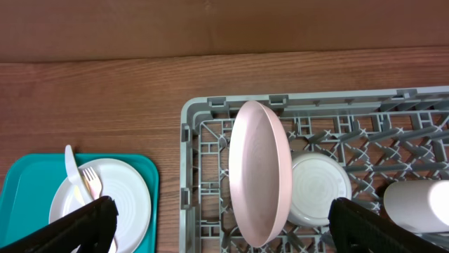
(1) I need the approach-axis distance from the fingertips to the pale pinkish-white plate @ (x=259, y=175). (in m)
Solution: Something like 0.200m.
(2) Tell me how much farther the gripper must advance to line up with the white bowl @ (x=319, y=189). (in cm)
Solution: 17.7cm in the pointing direction.
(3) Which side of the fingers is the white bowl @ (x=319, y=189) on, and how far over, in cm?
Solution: Estimate: 13.3cm right.
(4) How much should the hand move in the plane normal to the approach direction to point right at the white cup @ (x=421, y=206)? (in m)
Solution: Move 0.254m right and 0.142m down.
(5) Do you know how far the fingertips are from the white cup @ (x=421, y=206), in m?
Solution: 0.327m away.
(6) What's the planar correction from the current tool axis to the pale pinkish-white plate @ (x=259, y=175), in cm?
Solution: Shift 5.2cm right and 13.2cm down.
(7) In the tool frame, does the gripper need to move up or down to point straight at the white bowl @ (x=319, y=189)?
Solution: It's down in the gripper's frame.
